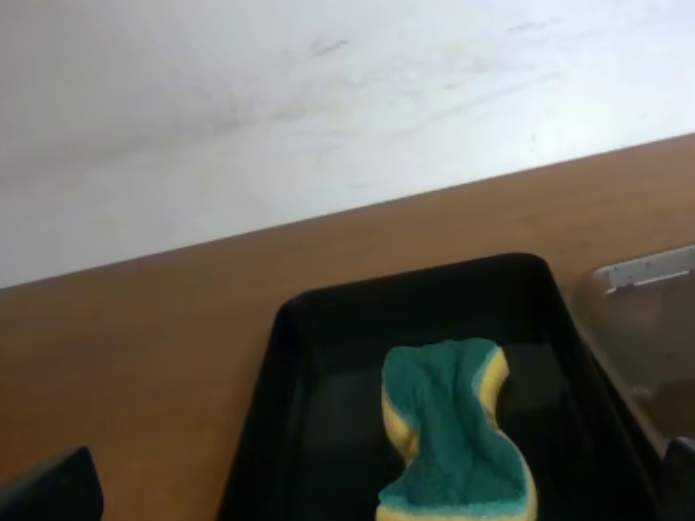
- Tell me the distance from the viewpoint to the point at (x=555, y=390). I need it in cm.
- 31.9 centimetres
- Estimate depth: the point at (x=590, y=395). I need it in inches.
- 11.2 inches
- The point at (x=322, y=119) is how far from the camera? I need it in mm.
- 599 millimetres
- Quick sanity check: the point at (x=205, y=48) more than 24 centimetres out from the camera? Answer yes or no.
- Yes
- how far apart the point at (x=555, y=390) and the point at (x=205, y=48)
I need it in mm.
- 461 millimetres
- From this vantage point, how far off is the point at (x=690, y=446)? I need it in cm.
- 8.4 centimetres
